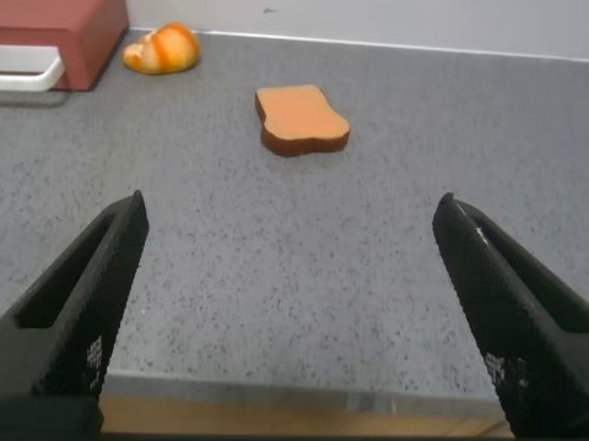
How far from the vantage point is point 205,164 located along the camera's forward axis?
355 millimetres

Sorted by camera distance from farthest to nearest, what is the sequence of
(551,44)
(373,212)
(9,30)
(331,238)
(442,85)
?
(551,44) > (442,85) > (9,30) > (373,212) > (331,238)

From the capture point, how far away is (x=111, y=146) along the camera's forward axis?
0.361 meters

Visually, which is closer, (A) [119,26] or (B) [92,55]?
(B) [92,55]

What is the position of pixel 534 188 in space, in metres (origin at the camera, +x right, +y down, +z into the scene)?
(0.216, -0.029, 0.380)

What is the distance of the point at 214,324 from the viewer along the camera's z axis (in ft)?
0.815

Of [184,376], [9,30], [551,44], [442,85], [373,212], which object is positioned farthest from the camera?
[551,44]

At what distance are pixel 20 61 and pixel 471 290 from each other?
1.582ft

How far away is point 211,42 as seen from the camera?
0.523m

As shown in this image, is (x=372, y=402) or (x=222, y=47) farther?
(x=222, y=47)

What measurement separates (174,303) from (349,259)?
5.04 inches

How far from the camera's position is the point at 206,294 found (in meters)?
0.263

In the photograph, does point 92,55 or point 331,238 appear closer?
point 331,238

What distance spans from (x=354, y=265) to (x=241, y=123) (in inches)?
7.85

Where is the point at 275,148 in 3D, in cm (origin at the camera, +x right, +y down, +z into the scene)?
(-1.9, -6.6, 37.1)

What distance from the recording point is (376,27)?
0.564 meters

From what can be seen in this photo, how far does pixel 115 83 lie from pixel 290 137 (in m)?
0.226

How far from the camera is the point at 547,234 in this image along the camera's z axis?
33.9 cm

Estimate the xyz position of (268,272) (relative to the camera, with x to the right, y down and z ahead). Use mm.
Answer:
(-19, 37, 280)

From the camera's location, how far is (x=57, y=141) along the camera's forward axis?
0.359m

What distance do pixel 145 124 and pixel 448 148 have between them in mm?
303

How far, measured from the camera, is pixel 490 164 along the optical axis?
1.304 ft

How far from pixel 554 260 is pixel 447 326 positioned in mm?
119
